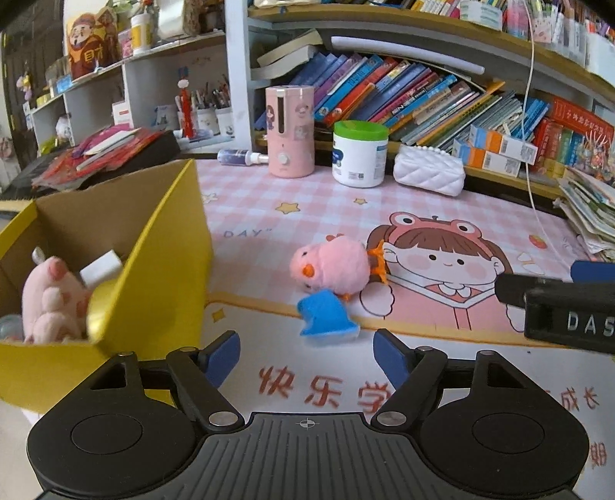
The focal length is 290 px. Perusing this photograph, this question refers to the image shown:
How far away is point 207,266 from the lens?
29.4 centimetres

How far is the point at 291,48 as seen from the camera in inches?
18.21

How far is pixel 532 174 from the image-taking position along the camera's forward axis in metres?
0.470

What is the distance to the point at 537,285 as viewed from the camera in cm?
10.4

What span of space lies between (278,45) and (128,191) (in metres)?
0.536

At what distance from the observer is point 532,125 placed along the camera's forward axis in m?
0.423

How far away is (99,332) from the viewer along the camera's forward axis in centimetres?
9.3

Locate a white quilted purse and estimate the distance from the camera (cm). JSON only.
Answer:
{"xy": [429, 173], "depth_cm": 43.1}

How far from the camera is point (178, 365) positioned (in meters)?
0.083

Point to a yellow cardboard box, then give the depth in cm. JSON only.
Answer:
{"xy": [165, 253], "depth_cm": 17.7}

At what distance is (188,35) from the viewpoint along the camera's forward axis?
1.392ft

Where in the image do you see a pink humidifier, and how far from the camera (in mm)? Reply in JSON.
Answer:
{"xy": [290, 130], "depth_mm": 443}

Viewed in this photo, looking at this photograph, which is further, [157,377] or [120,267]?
[120,267]

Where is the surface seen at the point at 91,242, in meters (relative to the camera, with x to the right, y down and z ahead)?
(-0.271, -0.028, 0.281)

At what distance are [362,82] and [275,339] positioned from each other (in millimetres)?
534

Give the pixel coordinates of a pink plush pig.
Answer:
(50, 298)

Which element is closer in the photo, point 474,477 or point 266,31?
point 474,477

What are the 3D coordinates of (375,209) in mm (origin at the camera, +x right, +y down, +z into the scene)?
(99, -83, 414)

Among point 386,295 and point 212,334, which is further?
point 386,295

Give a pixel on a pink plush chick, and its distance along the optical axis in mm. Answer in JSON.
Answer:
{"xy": [330, 267], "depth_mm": 252}

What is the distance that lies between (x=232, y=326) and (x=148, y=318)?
11.4cm

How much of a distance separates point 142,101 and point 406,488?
0.979 meters
